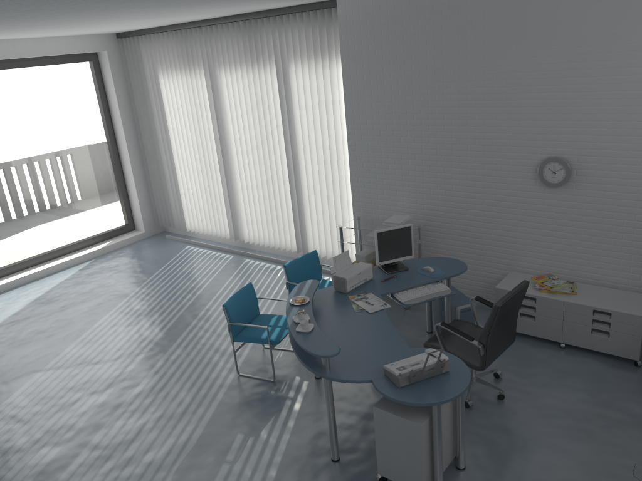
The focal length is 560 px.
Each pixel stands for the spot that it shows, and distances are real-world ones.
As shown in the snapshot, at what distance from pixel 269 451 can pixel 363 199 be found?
3212mm

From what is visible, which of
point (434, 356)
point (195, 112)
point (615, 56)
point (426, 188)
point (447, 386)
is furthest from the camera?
point (195, 112)

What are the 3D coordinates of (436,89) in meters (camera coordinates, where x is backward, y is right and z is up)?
(-5.44, 1.13, 1.48)

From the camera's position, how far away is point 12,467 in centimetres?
419

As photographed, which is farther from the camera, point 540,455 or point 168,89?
point 168,89

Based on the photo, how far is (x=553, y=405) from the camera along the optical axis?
428 centimetres

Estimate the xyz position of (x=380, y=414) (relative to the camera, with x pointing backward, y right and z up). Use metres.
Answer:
(-3.49, 0.37, -1.10)

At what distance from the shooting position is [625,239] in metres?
4.81

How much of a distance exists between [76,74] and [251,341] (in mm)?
5664

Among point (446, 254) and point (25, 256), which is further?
point (25, 256)

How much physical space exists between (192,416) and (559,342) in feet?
10.9

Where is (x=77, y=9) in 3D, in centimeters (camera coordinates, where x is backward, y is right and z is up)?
(-425, -186, 177)

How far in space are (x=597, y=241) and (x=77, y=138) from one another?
7246 mm

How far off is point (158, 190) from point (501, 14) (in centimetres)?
602

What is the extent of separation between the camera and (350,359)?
376 cm

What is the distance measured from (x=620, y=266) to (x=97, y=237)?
24.1 ft

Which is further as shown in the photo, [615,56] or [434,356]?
[615,56]

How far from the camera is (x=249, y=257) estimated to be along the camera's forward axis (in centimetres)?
792

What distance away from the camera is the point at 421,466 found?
11.2 ft

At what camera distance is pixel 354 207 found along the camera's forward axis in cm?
654

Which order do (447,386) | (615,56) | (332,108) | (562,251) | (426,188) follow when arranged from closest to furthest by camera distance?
(447,386) → (615,56) → (562,251) → (426,188) → (332,108)

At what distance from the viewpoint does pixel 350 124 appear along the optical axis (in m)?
6.20

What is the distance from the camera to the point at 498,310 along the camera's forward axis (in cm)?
390
